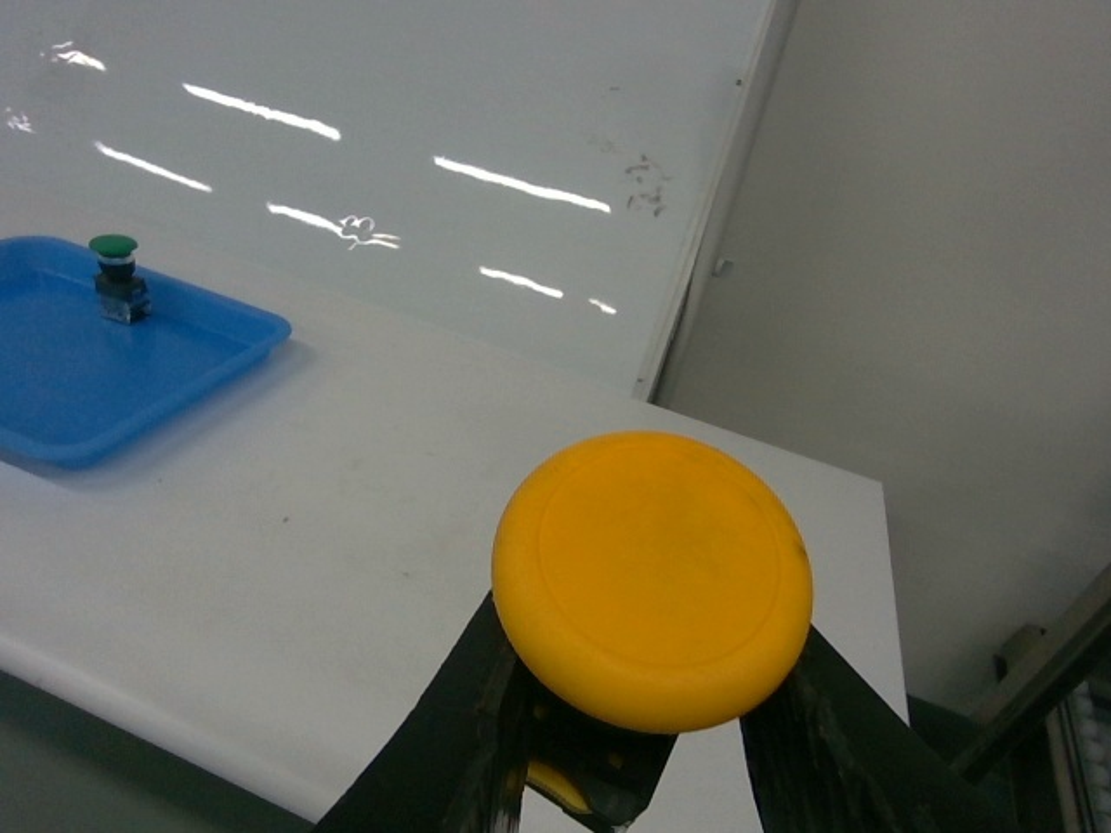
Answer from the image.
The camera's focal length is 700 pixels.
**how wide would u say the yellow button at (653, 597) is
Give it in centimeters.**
3.5 cm

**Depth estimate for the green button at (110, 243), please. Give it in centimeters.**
62.8 cm

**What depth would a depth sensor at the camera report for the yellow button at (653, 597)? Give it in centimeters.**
7.2 cm

